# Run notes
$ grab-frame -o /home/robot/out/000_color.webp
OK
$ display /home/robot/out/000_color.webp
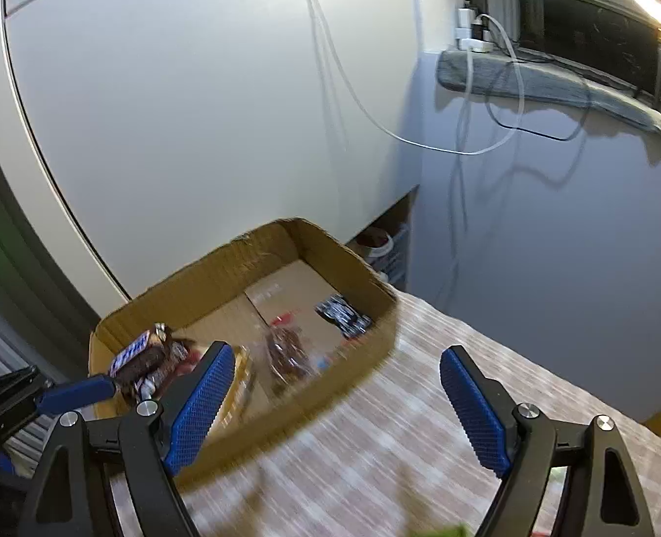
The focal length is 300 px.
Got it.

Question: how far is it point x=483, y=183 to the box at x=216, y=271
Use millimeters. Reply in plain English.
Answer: 546 mm

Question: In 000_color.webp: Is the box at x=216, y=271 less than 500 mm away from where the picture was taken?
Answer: yes

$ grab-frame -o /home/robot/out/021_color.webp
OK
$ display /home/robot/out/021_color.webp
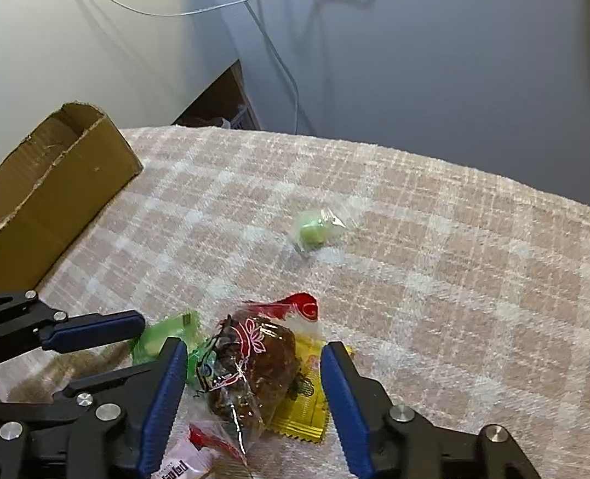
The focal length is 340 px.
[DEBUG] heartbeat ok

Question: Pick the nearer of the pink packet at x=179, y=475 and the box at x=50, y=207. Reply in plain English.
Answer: The closer one is the pink packet.

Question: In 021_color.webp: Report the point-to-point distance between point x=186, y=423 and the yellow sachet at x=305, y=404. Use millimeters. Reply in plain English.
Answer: About 60 mm apart.

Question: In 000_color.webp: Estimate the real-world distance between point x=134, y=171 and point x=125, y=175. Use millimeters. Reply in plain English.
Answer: I'd say 10 mm.

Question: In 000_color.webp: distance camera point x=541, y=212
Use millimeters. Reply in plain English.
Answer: Maybe 492 mm.

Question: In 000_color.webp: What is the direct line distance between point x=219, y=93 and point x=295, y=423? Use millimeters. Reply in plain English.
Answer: It comes to 331 mm.

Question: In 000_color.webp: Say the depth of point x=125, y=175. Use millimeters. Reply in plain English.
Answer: It's about 237 mm away.

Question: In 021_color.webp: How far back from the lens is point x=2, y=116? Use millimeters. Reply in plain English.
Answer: I'd estimate 295 mm.

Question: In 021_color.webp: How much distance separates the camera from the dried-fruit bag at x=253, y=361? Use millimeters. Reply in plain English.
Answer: Estimated at 120 mm.

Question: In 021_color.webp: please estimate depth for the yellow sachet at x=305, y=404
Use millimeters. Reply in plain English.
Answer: 129 mm or so.

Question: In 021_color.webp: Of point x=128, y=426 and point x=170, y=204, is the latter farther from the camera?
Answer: yes

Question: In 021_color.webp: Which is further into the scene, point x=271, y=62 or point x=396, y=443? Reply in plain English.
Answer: The farther one is point x=271, y=62.

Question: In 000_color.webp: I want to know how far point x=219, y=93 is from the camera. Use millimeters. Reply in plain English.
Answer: 271 mm from the camera.

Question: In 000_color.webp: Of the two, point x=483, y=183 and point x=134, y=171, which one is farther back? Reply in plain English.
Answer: Point x=483, y=183 is the more distant one.

